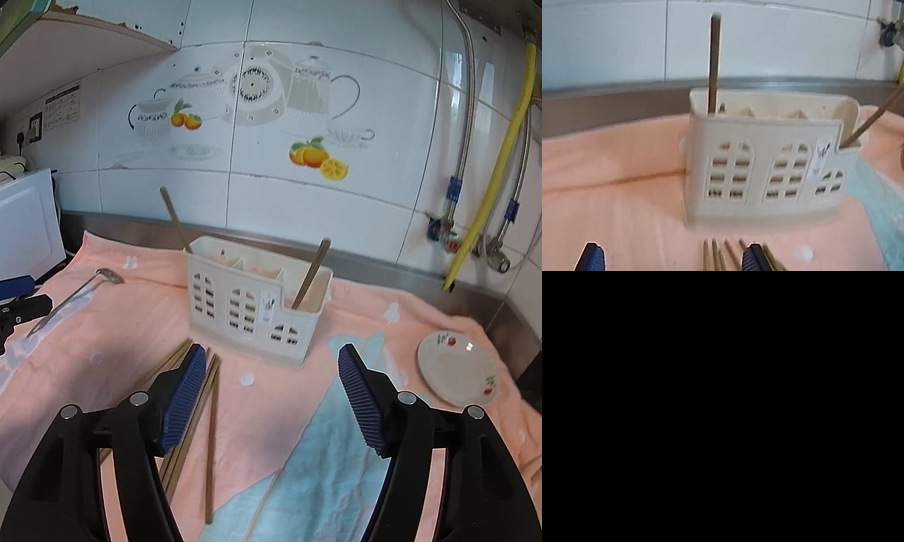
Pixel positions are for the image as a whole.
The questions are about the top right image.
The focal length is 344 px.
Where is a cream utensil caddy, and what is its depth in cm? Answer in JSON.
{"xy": [768, 168], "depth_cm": 32.9}
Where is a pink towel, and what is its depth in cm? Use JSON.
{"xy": [625, 212], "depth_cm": 39.2}
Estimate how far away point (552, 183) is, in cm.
40.8
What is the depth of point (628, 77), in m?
0.427
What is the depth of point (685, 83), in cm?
43.4
